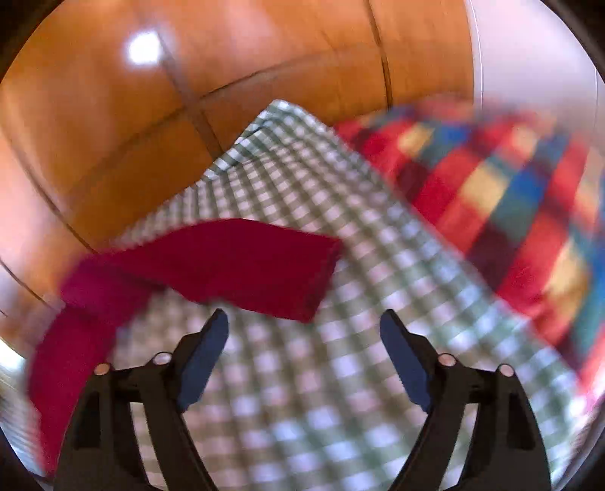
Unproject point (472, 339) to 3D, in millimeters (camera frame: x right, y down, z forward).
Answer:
(128, 66, 131)

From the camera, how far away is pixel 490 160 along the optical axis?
150 mm

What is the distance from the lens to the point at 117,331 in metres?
0.243

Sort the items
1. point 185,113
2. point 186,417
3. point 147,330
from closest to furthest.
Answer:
point 186,417 < point 147,330 < point 185,113

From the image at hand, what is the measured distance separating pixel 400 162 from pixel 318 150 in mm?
168

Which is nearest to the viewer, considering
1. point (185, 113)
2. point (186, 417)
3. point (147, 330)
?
point (186, 417)

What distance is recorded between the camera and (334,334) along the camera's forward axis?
6.94 inches

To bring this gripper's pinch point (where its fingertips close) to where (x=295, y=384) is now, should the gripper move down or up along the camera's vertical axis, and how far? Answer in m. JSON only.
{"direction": "down", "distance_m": 0.067}

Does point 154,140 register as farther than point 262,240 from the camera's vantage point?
Yes

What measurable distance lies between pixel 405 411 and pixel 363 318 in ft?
0.270

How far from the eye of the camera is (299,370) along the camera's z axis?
0.166m

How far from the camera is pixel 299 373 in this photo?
0.539ft

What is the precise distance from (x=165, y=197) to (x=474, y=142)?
1.747 feet

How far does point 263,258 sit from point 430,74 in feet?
1.968

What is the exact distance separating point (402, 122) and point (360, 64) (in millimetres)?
245

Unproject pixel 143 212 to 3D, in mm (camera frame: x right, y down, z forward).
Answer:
(-353, -85, 423)

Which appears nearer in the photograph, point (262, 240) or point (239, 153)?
point (262, 240)

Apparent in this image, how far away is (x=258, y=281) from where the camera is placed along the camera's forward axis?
0.234 metres

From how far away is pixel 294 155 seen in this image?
37.2 cm

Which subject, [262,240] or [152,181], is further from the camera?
[152,181]

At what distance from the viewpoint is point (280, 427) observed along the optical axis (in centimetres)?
13.9

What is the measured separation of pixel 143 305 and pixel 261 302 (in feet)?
0.621

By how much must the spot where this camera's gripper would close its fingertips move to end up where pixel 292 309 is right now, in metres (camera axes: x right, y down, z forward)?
(-0.010, 0.015, 0.073)

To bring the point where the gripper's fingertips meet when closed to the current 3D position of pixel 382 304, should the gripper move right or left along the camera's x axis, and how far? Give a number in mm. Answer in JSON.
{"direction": "right", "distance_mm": 63}

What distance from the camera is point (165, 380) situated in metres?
0.060

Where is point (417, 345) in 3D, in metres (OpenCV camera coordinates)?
(0.045, 0.037, 0.078)

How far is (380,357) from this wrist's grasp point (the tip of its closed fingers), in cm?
7.4
